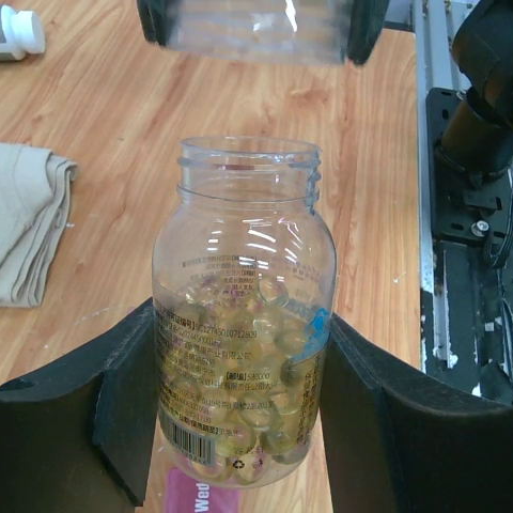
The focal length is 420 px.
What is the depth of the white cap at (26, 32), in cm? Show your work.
Real size ≈ 3.1 cm
Edges: (13, 32), (43, 32)
Apparent size = 43 - 13 = 30 px
Depth = focal length * real size / apparent size = 420 * 3.1 / 30 = 43.4 cm
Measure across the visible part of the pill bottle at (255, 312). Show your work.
Real size ≈ 4.5 cm
Edges: (155, 312), (329, 312)
Apparent size = 329 - 155 = 174 px
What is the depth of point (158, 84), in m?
0.439
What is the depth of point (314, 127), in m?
0.415
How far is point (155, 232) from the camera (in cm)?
34.0
